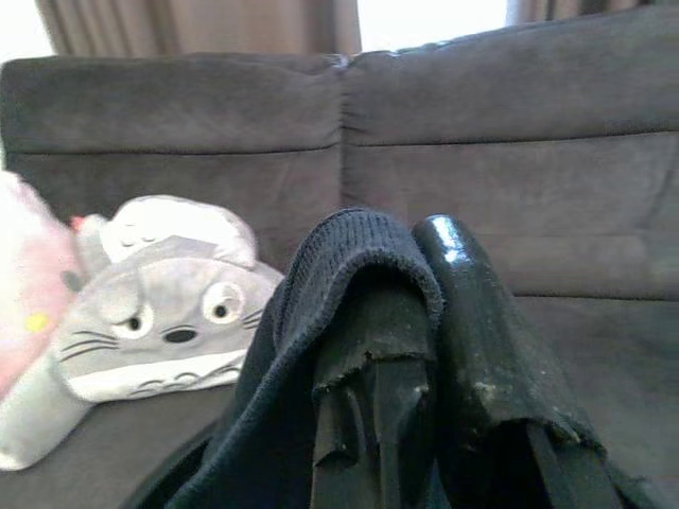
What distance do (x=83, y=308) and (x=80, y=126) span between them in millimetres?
537

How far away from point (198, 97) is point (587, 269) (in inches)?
33.20

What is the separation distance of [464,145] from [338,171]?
10.06 inches

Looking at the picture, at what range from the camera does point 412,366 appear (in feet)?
0.180

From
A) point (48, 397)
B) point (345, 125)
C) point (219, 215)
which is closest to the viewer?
point (48, 397)

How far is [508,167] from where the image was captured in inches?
31.66

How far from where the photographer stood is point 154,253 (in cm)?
63.4

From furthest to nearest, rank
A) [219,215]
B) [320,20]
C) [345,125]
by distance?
[320,20] > [345,125] > [219,215]

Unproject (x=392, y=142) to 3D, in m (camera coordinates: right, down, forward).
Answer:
(0.106, -0.215, 0.865)

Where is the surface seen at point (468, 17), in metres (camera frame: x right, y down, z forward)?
(0.317, -0.569, 1.046)

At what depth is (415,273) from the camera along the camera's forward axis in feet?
0.205

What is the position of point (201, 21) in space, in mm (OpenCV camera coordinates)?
(-358, -588, 1101)

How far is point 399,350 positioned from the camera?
5.5cm

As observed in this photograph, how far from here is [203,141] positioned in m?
0.908

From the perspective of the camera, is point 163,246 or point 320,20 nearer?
point 163,246

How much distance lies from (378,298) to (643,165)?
2.949ft

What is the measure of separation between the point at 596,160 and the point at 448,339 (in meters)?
0.868

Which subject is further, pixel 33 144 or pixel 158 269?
pixel 33 144

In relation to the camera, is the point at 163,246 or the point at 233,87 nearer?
the point at 163,246

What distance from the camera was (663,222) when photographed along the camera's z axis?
2.485 ft

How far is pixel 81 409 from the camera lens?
62.2 centimetres

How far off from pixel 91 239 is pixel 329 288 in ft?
2.685

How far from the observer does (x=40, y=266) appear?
2.282 feet
